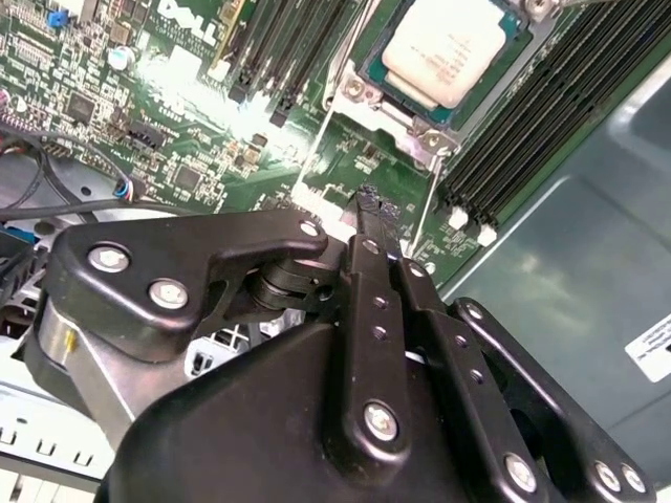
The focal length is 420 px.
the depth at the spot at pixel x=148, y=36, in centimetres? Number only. 18.3
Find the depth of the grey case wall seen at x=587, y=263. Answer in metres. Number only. 0.178
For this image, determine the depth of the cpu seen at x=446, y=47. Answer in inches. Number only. 7.1
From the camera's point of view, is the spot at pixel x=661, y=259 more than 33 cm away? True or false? False.
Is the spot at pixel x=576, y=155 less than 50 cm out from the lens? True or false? True.
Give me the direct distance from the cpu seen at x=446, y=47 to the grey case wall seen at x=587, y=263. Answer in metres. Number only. 0.112
